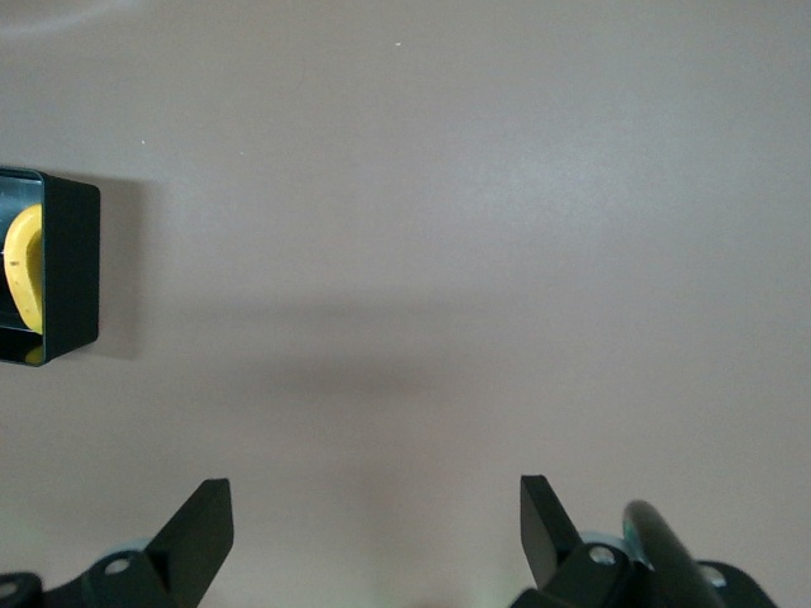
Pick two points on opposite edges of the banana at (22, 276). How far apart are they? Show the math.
True span ≈ 14.1 cm
Endpoints: (22, 210), (22, 318)
Span in pixels = 318 - 210 = 108 px
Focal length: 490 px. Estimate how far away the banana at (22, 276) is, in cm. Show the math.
Distance from the camera = focal length × true span / span in pixels = 490 × 14.1 / 108 = 64.0 cm
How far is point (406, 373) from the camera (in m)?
0.65
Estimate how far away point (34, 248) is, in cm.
63.0
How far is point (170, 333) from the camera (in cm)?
69.0
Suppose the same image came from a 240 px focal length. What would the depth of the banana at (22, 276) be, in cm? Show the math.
Distance from the camera = focal length × true span / span in pixels = 240 × 14.1 / 108 = 31.3 cm
